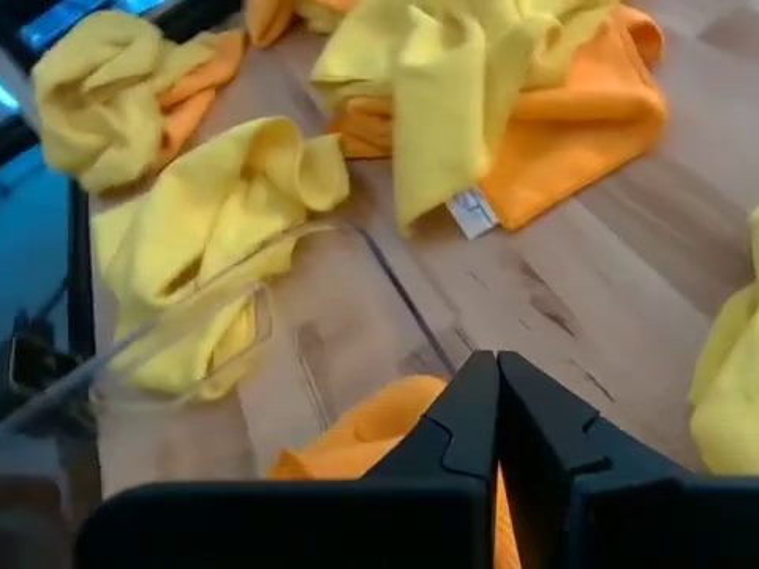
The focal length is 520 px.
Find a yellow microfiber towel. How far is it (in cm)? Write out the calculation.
Location: (128, 84)
Edges: (62, 39), (191, 132)
Apparent span = sqrt((191 - 62)**2 + (132 - 39)**2) = 159 px
Actual span ~ 15.0 cm
Distance from the camera = focal length * actual span / apparent span = 520 * 15.0 / 159 = 49.1 cm
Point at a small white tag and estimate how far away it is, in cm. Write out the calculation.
Location: (468, 207)
Edges: (460, 194), (485, 233)
Apparent span = sqrt((485 - 460)**2 + (233 - 194)**2) = 46 px
Actual span ~ 2.7 cm
Distance from the camera = focal length * actual span / apparent span = 520 * 2.7 / 46 = 30.5 cm
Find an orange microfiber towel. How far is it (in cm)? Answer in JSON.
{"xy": [373, 425], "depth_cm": 22.8}
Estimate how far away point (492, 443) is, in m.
0.068
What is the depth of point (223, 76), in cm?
50.2
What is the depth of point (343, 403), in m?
0.270
